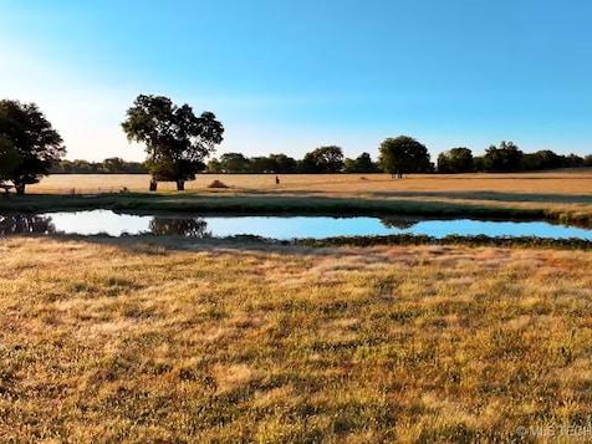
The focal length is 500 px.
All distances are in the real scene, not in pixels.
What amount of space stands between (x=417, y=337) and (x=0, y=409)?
7497mm

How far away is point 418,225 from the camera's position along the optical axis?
3682cm

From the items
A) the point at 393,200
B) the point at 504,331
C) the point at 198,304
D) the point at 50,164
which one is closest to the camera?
the point at 504,331

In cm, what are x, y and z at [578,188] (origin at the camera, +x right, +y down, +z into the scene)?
(3804, -451, 6631)

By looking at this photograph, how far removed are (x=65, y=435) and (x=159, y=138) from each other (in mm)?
74664

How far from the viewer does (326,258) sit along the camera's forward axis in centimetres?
2109

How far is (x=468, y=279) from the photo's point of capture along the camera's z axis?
16015mm

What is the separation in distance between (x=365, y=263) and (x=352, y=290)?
205 inches

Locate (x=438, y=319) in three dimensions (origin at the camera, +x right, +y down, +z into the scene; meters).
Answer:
(3.36, 2.29, 11.70)

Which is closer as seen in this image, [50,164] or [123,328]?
[123,328]

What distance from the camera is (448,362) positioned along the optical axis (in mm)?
9031

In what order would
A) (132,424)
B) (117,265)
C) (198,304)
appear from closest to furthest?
1. (132,424)
2. (198,304)
3. (117,265)

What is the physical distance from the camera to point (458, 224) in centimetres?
3726

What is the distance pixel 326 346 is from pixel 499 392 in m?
3.42

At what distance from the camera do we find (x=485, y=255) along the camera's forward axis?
21.4 meters

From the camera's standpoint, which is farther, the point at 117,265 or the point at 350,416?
the point at 117,265

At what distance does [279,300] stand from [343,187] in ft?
221

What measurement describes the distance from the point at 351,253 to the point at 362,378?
14.3 meters

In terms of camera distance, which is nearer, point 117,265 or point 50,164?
point 117,265

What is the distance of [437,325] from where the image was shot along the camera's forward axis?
11312mm

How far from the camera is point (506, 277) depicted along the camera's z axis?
16.3 m

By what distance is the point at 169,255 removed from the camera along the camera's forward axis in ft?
71.6

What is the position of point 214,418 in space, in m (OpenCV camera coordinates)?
(-1.15, 2.78, 7.09)
